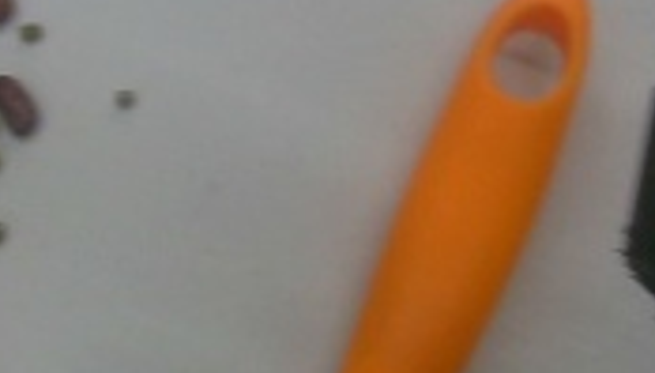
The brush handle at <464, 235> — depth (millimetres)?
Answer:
From the viewpoint of this photo, the brush handle at <464, 235> is 156 mm away.
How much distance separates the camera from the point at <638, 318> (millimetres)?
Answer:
The depth of the point at <638, 318> is 167 mm.
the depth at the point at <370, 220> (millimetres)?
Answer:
The image puts the point at <370, 220> at a depth of 172 mm.
